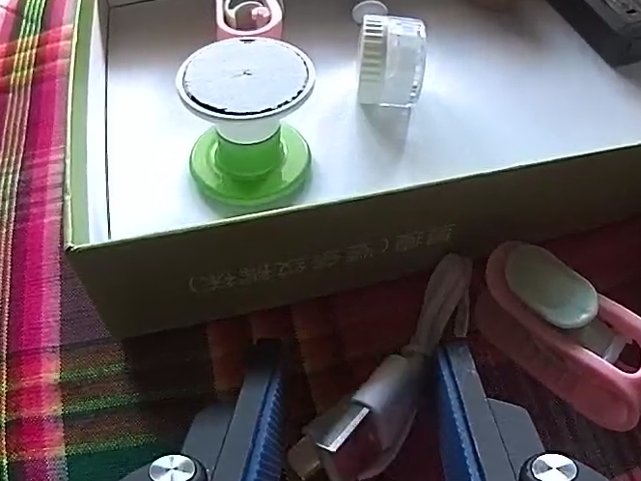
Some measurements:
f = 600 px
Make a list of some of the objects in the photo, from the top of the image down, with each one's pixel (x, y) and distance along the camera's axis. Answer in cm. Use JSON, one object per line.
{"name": "clear plastic container", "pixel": [391, 57], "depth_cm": 16.4}
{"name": "green and white holder", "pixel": [247, 158], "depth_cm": 14.9}

